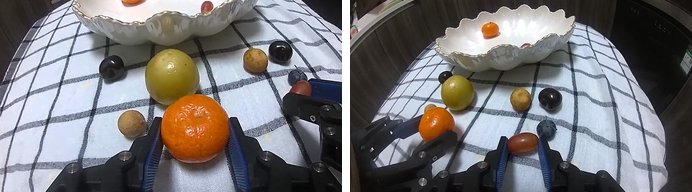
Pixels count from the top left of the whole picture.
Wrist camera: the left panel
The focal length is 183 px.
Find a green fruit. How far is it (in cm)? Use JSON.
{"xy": [171, 76], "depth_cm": 13.9}
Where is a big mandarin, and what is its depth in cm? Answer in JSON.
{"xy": [195, 128], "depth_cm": 9.8}
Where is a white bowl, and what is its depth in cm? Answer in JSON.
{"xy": [126, 28], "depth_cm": 15.6}
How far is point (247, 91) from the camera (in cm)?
17.0
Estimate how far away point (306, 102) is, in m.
0.12
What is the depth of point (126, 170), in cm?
6.7
